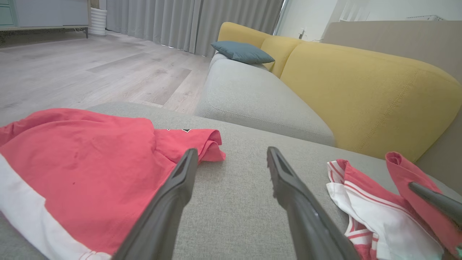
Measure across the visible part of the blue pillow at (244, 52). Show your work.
True size ≈ 64.6 cm
Opposite edges: (211, 44), (274, 60)
Size in pixels = √((274 − 211)² + (60 − 44)²) = 65 px
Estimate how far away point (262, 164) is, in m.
0.32
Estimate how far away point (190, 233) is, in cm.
19.0
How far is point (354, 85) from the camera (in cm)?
72.8
